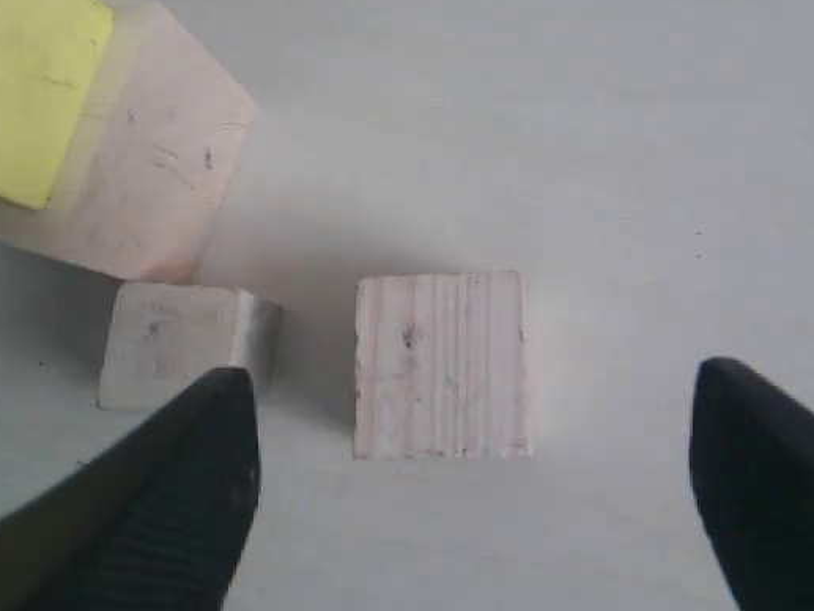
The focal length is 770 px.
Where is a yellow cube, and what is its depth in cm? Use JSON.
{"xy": [38, 29], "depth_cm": 19.4}
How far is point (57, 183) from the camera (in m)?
0.211
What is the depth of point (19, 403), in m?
0.279
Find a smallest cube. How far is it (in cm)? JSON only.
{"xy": [172, 333], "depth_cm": 23.9}
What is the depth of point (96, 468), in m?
0.087
